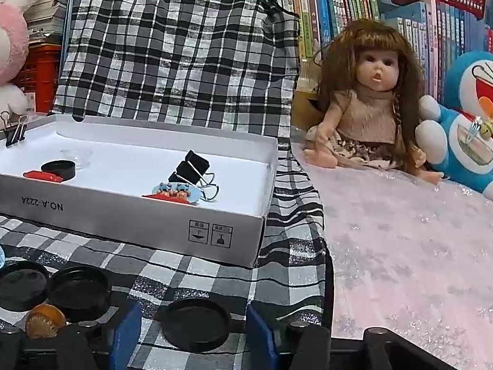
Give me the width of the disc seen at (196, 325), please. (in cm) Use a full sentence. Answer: A grasp on the disc seen at (196, 325) requires a jaw opening of about 3.3 cm.
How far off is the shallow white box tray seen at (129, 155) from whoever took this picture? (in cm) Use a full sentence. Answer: The distance from the camera to the shallow white box tray seen at (129, 155) is 39.9 cm.
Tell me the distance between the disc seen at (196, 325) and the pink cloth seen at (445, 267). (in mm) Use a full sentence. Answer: The distance separating the disc seen at (196, 325) and the pink cloth seen at (445, 267) is roughly 213 mm.
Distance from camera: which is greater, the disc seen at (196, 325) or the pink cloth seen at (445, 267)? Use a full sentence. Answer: Of the disc seen at (196, 325) and the pink cloth seen at (445, 267), the one sitting further away is the pink cloth.
